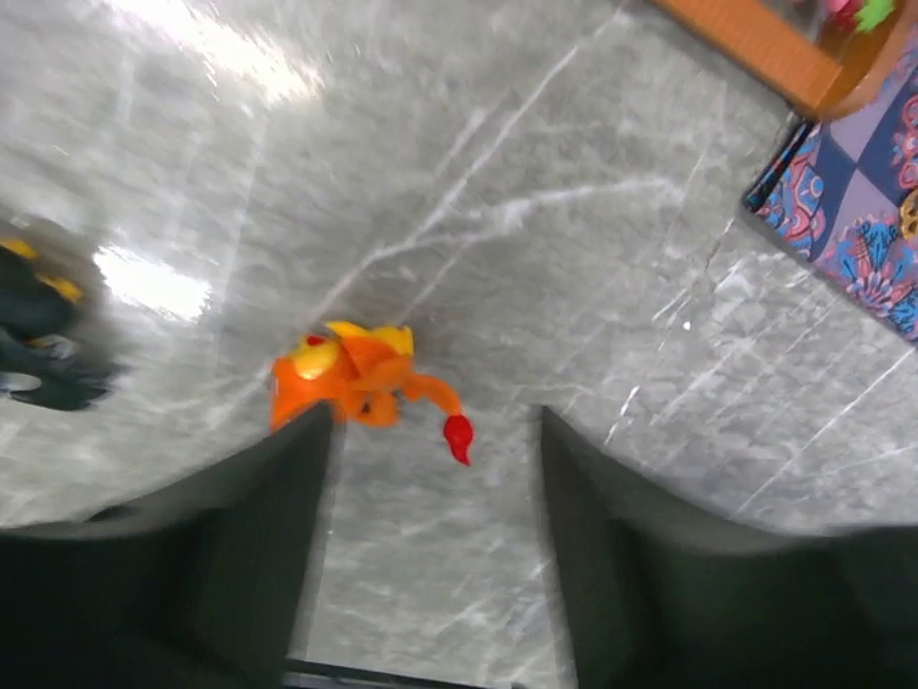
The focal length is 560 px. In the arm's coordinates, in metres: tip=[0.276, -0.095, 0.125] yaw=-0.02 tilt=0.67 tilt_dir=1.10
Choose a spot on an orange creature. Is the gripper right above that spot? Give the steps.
Orange creature: at (355, 369)
Spot straight below the gripper: (380, 339)
Gap right in the picture ≈ -0.011 m
Gap up in the picture ≈ -0.010 m
Picture right, in the arm's axes = (cos(yaw), sin(yaw)) = (cos(-0.02), sin(-0.02)) = (1.000, -0.020)
Picture up, in the arm's axes = (-sin(yaw), cos(yaw)) = (0.020, 1.000)
Move = gap right × picture right + gap up × picture up = -0.011 × (1.000, -0.020) + (-0.010) × (0.020, 1.000) = (-0.011, -0.010) m
Target = tip + move = (0.276, -0.095) + (-0.011, -0.010) = (0.265, -0.105) m
Distance to move = √((-0.011)² + (-0.010)²) = 0.015 m
Lined up (within 0.02 m)? 0.015 < 0.02, so yes
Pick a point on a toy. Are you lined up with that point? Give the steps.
Toy: at (46, 372)
Spot straight below the gripper: (380, 339)
Gap right in the picture ≈ -0.119 m
Gap up in the picture ≈ -0.006 m
Picture right, in the arm's axes = (cos(yaw), sin(yaw)) = (cos(-0.02), sin(-0.02)) = (1.000, -0.020)
Picture up, in the arm's axes = (-sin(yaw), cos(yaw)) = (0.020, 1.000)
Move = gap right × picture right + gap up × picture up = -0.119 × (1.000, -0.020) + (-0.006) × (0.020, 1.000) = (-0.119, -0.004) m
Target = tip + move = (0.276, -0.095) + (-0.119, -0.004) = (0.157, -0.099) m
Distance to move = √((-0.119)² + (-0.004)²) = 0.119 m
Lined up (within 0.02 m)? 0.119 ≥ 0.02, so no
